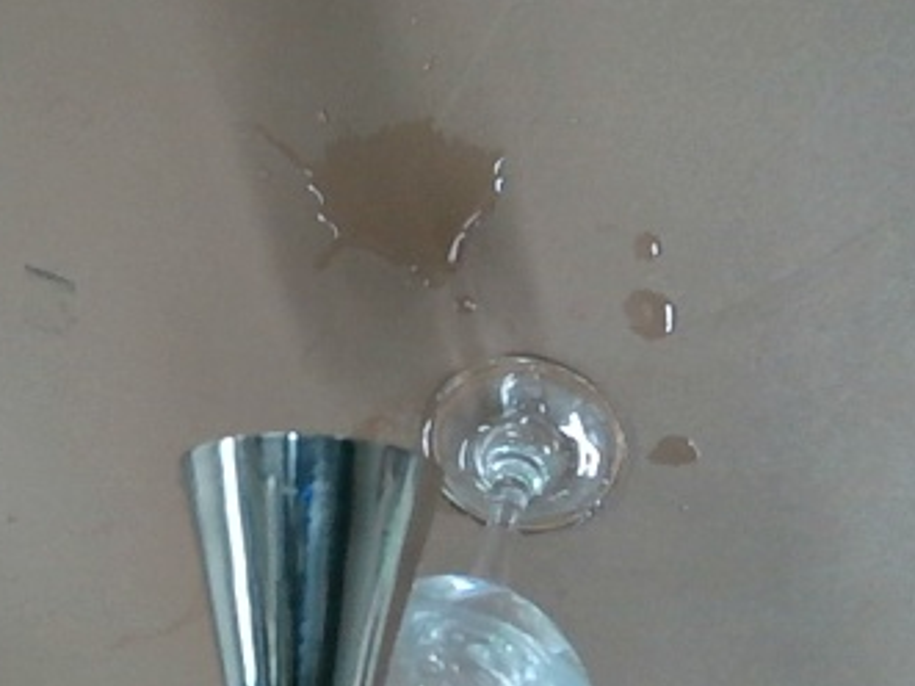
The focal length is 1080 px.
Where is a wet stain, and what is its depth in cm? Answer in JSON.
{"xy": [410, 206], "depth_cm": 33.6}
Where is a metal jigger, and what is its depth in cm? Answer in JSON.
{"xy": [305, 593], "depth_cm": 15.1}
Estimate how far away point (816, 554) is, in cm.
36.1
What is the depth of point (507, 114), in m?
0.31
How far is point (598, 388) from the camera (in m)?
0.35
